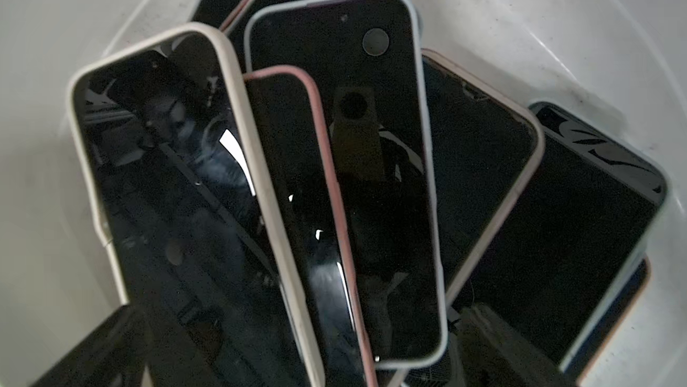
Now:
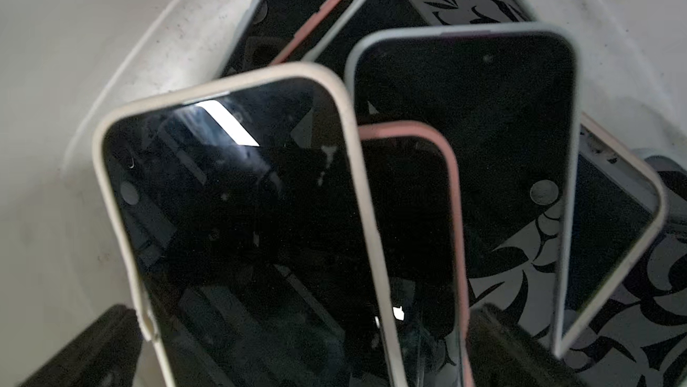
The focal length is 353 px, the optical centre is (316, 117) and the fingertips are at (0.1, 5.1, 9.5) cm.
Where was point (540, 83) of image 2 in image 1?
[386, 32]
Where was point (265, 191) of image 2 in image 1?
[174, 116]
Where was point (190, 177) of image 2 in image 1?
[124, 110]
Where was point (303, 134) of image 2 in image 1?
[195, 70]
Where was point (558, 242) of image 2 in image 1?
[422, 155]
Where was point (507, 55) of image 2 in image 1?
[359, 14]
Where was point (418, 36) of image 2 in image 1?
[292, 7]
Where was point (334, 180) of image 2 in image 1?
[219, 102]
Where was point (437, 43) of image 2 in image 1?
[306, 11]
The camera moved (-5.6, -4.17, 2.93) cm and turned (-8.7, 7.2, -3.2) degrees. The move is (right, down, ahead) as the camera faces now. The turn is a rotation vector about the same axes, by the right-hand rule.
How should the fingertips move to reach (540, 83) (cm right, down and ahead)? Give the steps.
In image 1: (386, 32)
Lens distortion: small
With the camera's turn undone = (386, 32) rotated by (8.7, -7.2, 3.2) degrees = (349, -22)
Disparity in x = 349 − 540 = -191 px
Pixels from centre = 349 − 316 = 33 px
Depth = (focal length × move right − pixels from centre × move ahead) / disparity = (353 × (-5.6) − 33 × 2.93) / (-191) = (-1976.8 − 96.69) / (-191) = -2073.49 / (-191) = 10.9 cm
Right of the camera = (x − centre x) × depth / focal length = (540 − 316) × 10.9 / 353 = 6.9 cm
Down from the camera = (y − centre y) × depth / focal length = (83 − 117) × 10.9 / 353 = -1.0 cm
From the fingertips = (right, down, depth) − fingertips = (6.9, -1.0, 10.9) − (0.1, 5.1, 9.5) = (6.8, -6.1, 1.4) cm
Between the fingers? no
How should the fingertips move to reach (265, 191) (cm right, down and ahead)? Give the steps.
In image 1: (174, 116)
Lens distortion: small
With the camera's turn undone = (174, 116) rotated by (8.7, -7.2, 3.2) degrees = (119, 50)
Disparity in x = 119 − 265 = -146 px
Pixels from centre = 119 − 316 = -197 px
Depth = (focal length × move right − pixels from centre × move ahead) / disparity = (353 × (-5.6) − (-197) × 2.93) / (-146) = (-1976.8 − (-577.21)) / (-146) = -1399.59 / (-146) = 9.6 cm
Right of the camera = (x − centre x) × depth / focal length = (265 − 316) × 9.6 / 353 = -1.4 cm
Down from the camera = (y − centre y) × depth / focal length = (191 − 117) × 9.6 / 353 = 2.0 cm
From the fingertips = (right, down, depth) − fingertips = (-1.4, 2.0, 9.6) − (0.1, 5.1, 9.5) = (-1.5, -3.1, 0.1) cm
Between the fingers? no
